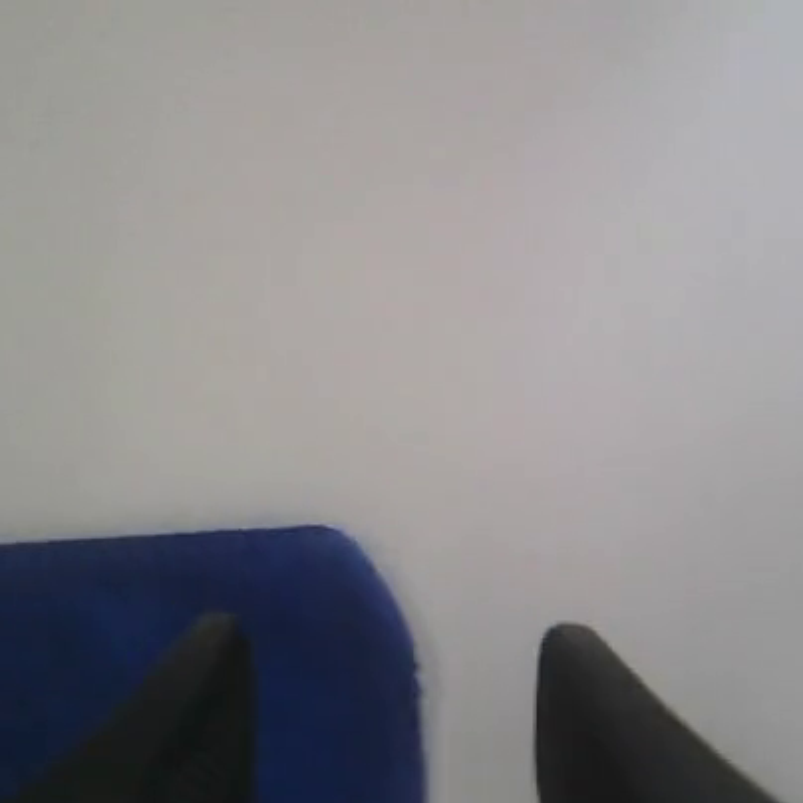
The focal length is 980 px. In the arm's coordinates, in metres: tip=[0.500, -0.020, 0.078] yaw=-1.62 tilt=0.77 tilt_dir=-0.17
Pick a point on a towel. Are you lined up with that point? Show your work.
Towel: at (2, 637)
Spot straight below the gripper: (341, 749)
Gap right in the picture: about -0.063 m
Gap up in the picture: about 0.019 m
Picture right, in the arm's axes = (cos(yaw), sin(yaw)) = (cos(-1.62), sin(-1.62)) = (-0.049, -0.999)
Picture up, in the arm's axes = (-sin(yaw), cos(yaw)) = (0.999, -0.049)
Move = gap right * picture right + gap up * picture up = -0.063 * (-0.049, -0.999) + 0.019 * (0.999, -0.049) = (0.022, 0.062) m
Target = tip + move = (0.500, -0.020) + (0.022, 0.062) = (0.522, 0.042) m
Distance to move = sqrt(0.022^2 + 0.062^2) = 0.066 m
Lined up (within 0.02 m)? 0.066 >= 0.02, so no
